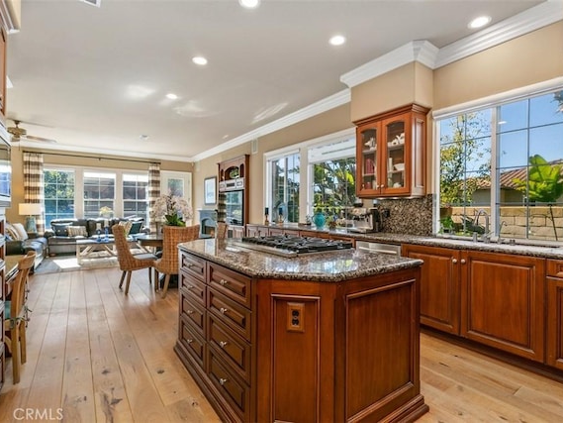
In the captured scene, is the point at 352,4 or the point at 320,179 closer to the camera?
the point at 352,4

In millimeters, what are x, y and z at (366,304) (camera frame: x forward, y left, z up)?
(1528, -426, -465)

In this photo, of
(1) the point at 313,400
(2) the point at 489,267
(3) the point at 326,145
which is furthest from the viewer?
(3) the point at 326,145

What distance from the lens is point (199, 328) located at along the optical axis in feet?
6.97

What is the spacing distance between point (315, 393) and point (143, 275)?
15.2 feet

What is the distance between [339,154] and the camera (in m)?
4.48

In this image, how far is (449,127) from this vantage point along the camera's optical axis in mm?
3261

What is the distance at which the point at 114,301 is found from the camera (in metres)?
3.86

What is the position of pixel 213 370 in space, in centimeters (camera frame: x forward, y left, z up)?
(192, 43, -99)

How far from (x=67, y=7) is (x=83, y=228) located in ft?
20.7

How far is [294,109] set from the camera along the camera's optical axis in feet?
16.4

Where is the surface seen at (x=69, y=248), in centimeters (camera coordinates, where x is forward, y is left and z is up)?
(721, 498, -86)

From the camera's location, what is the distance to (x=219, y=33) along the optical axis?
281cm

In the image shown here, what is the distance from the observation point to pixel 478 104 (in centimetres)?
292

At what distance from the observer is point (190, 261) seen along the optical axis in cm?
230

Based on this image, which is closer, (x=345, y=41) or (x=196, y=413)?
(x=196, y=413)

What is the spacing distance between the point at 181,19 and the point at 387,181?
8.41 feet

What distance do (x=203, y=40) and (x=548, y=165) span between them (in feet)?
10.7

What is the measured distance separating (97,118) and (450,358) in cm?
621

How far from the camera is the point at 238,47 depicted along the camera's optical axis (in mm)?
3056

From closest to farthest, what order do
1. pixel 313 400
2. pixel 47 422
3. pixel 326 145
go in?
1. pixel 313 400
2. pixel 47 422
3. pixel 326 145

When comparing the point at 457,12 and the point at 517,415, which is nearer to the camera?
the point at 517,415

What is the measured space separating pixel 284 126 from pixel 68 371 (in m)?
4.57
